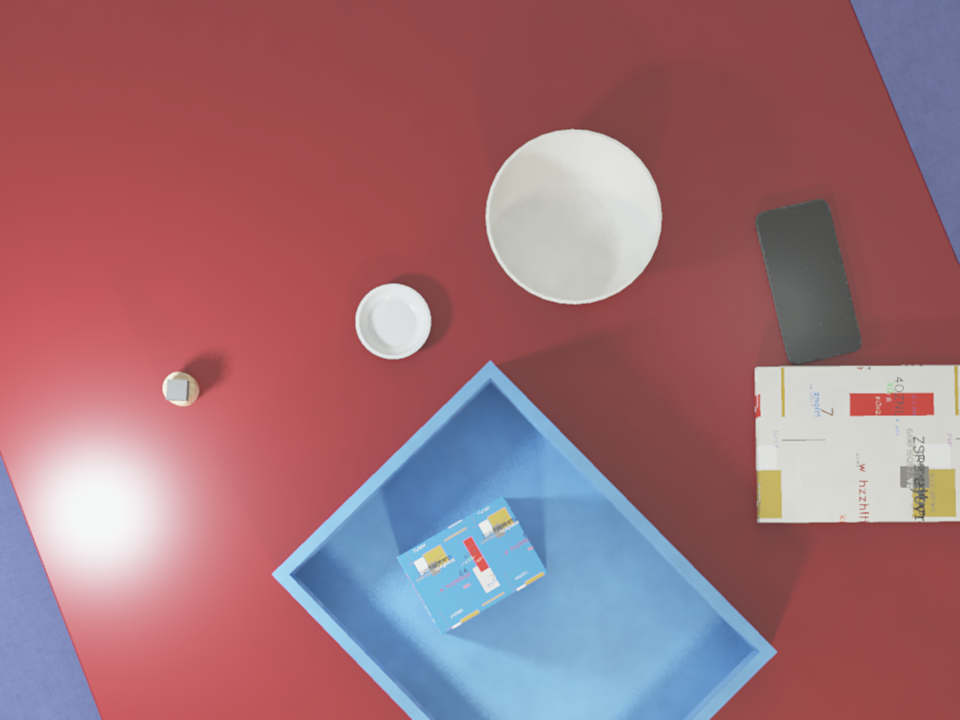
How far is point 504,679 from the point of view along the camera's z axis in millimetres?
2670

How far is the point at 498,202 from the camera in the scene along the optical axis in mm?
2677

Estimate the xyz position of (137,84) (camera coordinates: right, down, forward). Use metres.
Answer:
(-0.351, -0.282, 2.725)

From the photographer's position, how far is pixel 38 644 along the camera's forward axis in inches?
133.52

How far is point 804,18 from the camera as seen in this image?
2724 millimetres

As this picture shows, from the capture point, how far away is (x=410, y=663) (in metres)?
2.672

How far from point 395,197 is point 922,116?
0.988 metres

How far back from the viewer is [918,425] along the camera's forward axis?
2664mm

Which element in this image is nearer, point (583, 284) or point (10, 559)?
point (583, 284)

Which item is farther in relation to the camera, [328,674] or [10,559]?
[10,559]

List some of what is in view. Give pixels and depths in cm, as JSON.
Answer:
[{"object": "bowl", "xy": [573, 216], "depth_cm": 270.5}, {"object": "block", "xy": [177, 390], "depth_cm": 264.3}]

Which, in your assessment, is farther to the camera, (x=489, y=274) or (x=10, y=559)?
(x=10, y=559)

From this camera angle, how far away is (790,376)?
266.9 centimetres

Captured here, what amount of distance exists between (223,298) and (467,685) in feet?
1.520

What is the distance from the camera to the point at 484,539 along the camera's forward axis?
2594 millimetres

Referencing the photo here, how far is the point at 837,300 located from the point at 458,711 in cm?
56.4

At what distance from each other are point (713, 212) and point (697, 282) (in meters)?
0.074

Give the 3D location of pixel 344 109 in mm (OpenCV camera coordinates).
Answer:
(-139, -256, 2721)
